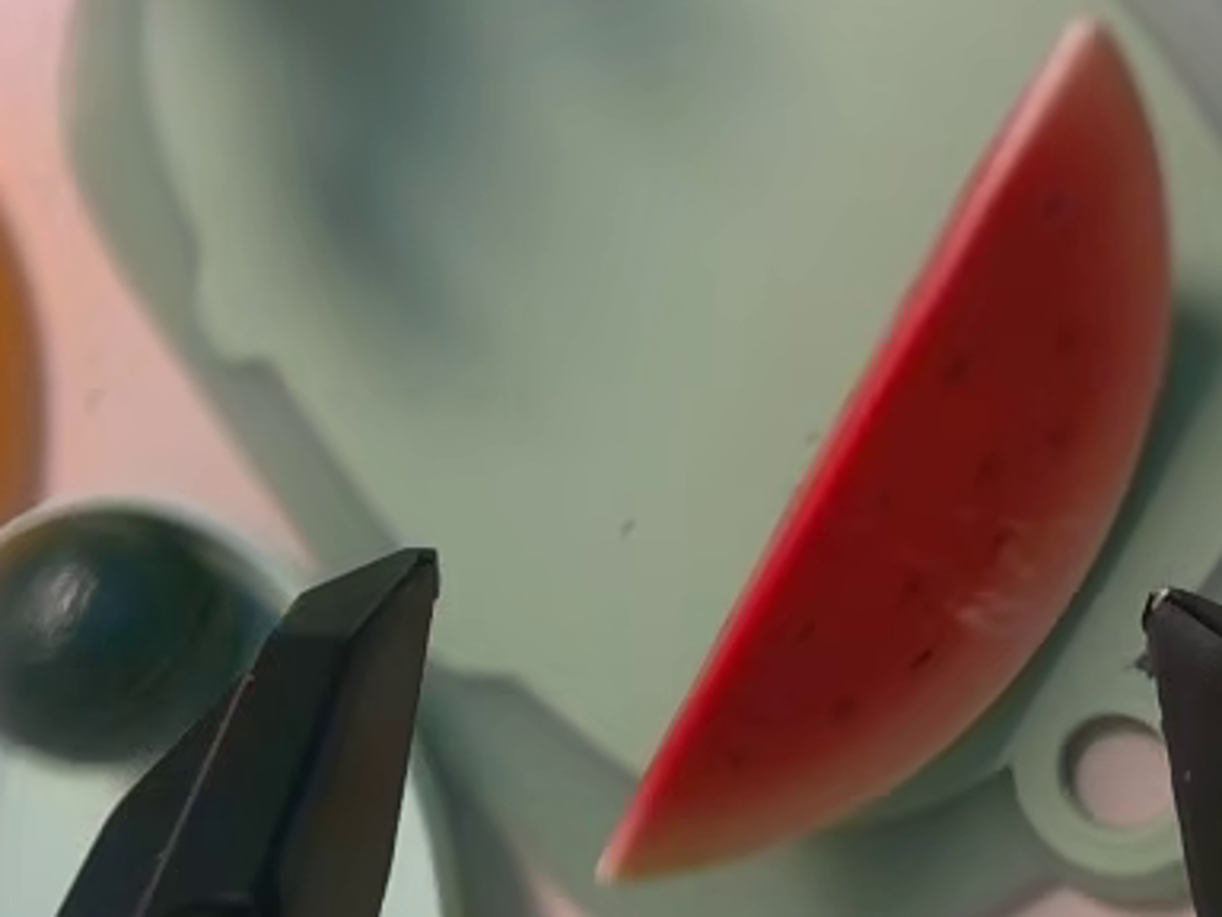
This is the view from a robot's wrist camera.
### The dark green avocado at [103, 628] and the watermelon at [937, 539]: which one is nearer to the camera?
the watermelon

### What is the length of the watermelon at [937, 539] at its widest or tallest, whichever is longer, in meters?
0.118 meters, roughly.

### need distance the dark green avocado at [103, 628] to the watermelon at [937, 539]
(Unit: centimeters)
Straight line: 18.4 centimeters.

